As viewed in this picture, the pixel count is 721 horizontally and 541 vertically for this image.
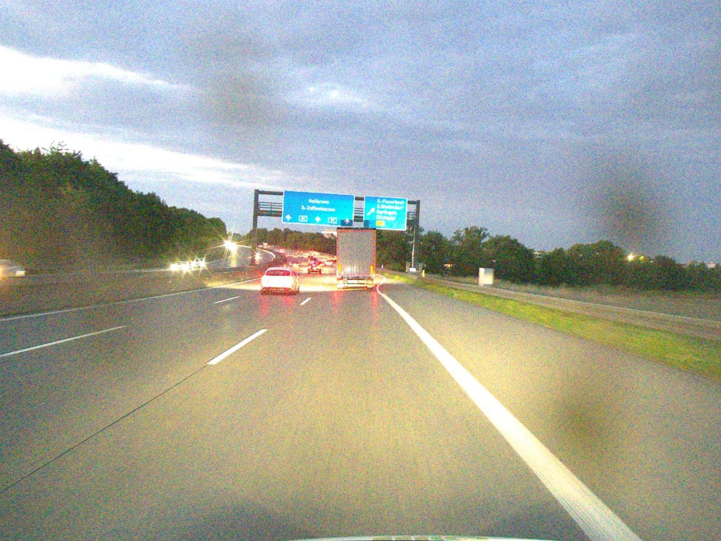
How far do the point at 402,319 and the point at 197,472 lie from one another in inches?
653

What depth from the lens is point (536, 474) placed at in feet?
17.8

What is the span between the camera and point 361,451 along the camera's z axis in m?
6.25

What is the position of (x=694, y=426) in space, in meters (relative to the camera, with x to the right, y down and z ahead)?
(3.31, 1.48, 7.10)

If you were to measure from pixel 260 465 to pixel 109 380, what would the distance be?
4.93 m

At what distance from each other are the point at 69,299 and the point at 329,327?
1137 centimetres

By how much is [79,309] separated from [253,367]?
14940 millimetres

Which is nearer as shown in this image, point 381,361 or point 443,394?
point 443,394

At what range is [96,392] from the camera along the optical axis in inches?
352

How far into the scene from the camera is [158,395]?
348 inches

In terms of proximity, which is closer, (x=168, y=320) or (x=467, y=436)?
(x=467, y=436)

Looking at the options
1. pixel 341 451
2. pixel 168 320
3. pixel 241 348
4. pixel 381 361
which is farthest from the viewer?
pixel 168 320

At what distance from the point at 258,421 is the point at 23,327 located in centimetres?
1260

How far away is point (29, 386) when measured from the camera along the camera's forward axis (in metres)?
9.32

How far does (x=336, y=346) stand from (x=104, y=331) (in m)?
5.97

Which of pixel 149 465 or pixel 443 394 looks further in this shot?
pixel 443 394

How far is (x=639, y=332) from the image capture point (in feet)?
48.9

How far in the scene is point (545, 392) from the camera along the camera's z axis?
9.09 meters

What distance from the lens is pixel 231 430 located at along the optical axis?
6.96 meters

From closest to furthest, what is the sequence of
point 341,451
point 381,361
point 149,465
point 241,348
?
point 149,465
point 341,451
point 381,361
point 241,348

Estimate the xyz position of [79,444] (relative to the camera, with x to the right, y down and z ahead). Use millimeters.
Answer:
(-2453, 1448, 6489)

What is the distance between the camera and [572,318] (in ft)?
63.3

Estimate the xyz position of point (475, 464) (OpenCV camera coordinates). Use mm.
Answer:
(916, 1469, 5758)
